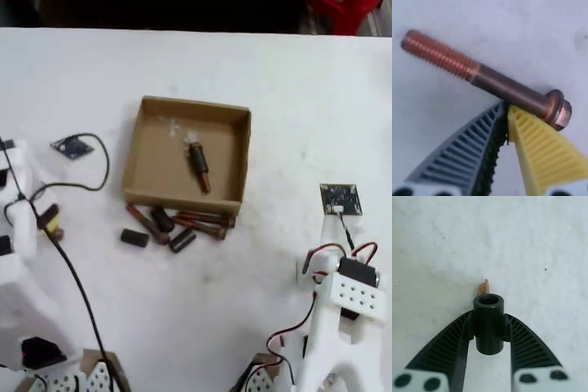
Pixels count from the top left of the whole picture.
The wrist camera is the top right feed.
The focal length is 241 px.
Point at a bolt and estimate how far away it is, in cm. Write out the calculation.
Position in the image: (485, 78)
Edge pixels: (407, 31), (569, 116)
Span in the image = sqrt((569 - 407)^2 + (116 - 31)^2) = 183 px
Actual span ≈ 8.7 cm
Depth = focal length * actual span / span in the image = 241 * 8.7 / 183 = 11.5 cm
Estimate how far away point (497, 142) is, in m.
0.10
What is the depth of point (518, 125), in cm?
11.2
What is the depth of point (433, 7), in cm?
9.6
